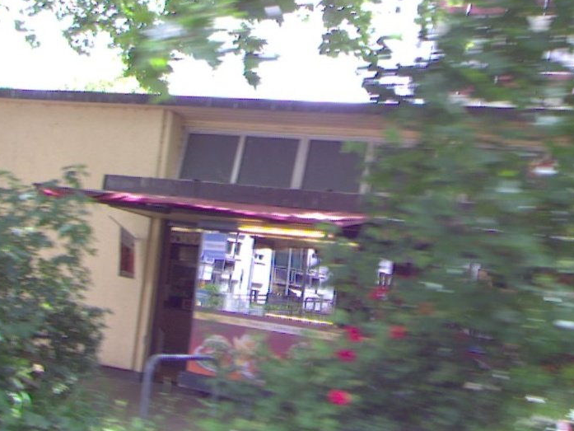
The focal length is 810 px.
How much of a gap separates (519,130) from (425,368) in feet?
4.17

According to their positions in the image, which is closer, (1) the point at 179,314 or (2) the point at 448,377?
(2) the point at 448,377

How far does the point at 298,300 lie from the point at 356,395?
1274 centimetres

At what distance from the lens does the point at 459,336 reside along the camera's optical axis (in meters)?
4.05

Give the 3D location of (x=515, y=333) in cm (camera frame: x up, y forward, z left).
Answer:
(-51, 359, -103)

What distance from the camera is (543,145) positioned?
142 inches

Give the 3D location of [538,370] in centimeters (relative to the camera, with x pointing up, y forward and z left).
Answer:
(-70, 376, -120)

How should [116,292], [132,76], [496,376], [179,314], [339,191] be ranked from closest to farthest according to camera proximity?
[132,76], [496,376], [339,191], [116,292], [179,314]

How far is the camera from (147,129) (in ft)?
42.0

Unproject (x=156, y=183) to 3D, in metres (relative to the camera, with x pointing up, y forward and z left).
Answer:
(0.39, 11.22, 1.75)

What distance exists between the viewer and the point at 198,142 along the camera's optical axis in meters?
12.9

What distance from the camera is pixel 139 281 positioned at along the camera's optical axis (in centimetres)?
1253

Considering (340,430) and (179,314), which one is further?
(179,314)

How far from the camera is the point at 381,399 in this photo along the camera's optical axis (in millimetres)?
4342

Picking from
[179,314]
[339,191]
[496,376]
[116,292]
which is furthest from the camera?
[179,314]

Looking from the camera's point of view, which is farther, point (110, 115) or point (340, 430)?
point (110, 115)

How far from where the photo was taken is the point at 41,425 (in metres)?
5.38

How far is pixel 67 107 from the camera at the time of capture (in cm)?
1355

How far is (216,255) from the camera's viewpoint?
448 inches

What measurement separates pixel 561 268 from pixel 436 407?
1018 millimetres

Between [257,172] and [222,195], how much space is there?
1.57 metres

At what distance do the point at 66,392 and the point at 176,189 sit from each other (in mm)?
4800

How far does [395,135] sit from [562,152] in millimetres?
1187
